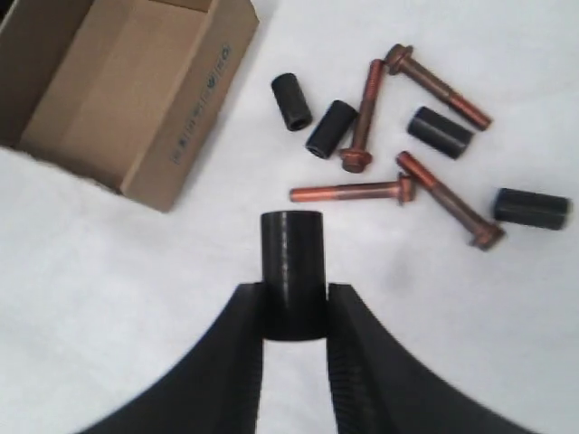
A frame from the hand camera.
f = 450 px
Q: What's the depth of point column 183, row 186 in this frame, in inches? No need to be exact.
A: 12 in
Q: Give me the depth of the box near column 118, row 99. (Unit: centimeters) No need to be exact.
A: 33 cm
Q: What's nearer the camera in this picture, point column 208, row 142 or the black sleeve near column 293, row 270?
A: the black sleeve near column 293, row 270
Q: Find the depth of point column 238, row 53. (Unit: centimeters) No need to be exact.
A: 30 cm
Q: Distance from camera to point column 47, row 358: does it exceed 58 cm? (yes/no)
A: no
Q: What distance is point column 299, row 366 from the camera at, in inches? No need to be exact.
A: 10 in
